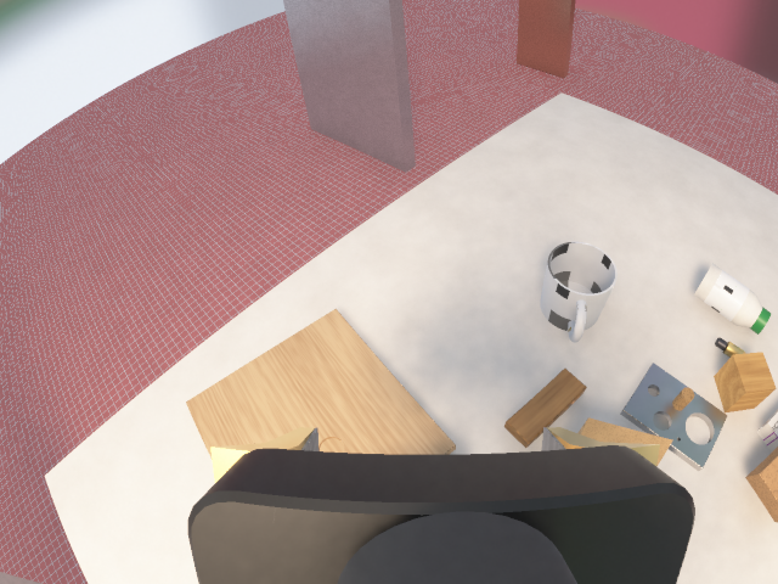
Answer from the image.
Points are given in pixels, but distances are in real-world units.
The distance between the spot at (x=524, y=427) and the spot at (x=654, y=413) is 13.2 centimetres.
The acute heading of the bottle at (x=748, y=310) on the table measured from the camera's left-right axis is 50°.
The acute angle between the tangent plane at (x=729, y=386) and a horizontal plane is 90°.
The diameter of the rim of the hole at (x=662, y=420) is 2.0 centimetres.
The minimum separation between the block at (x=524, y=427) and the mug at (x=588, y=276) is 2.7 centimetres.
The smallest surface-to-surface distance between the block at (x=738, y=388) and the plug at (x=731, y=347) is 0.9 centimetres.
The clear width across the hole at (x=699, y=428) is 3.4 centimetres.
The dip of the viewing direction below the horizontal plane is 50°.
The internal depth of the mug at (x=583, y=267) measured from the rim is 5.8 centimetres.
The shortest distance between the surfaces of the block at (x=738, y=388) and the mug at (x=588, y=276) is 14.6 centimetres.
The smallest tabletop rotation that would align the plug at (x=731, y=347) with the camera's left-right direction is 44°.
